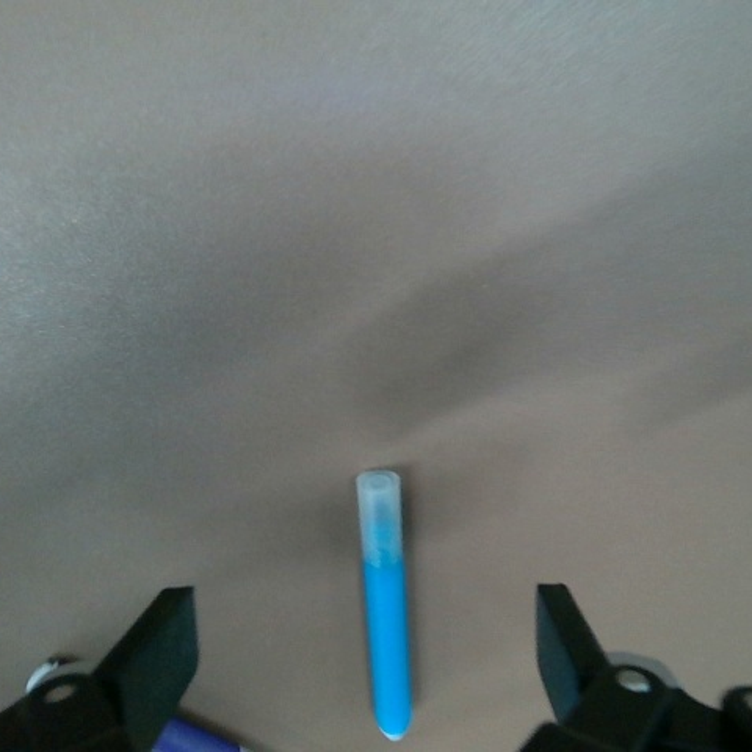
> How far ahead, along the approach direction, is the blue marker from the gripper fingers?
0.071 metres.
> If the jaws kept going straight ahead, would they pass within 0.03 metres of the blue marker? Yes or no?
No.
